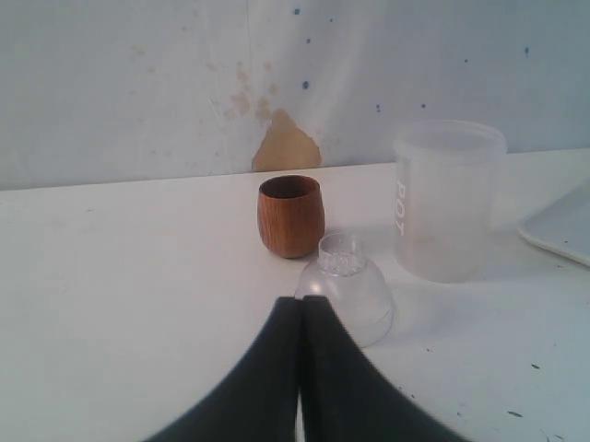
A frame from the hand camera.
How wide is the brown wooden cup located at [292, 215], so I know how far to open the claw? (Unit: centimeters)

7.3 centimeters wide.

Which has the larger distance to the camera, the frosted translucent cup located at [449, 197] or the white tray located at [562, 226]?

The white tray is the more distant one.

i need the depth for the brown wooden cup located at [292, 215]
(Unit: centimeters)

Roughly 47.2 centimeters from the viewpoint.

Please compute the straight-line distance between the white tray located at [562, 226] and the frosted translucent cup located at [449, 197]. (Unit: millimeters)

That's roughly 213 millimeters.

